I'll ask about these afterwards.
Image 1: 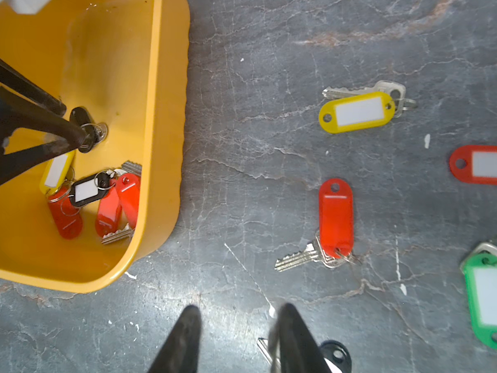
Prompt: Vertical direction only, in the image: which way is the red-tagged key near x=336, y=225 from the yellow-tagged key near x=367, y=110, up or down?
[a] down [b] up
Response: [a]

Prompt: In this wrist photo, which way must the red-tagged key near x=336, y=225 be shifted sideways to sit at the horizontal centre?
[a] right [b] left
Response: [b]

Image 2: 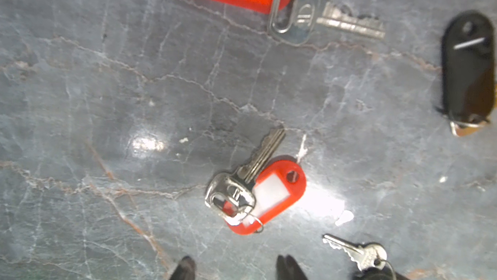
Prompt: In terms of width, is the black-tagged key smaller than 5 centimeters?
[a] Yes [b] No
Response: [a]

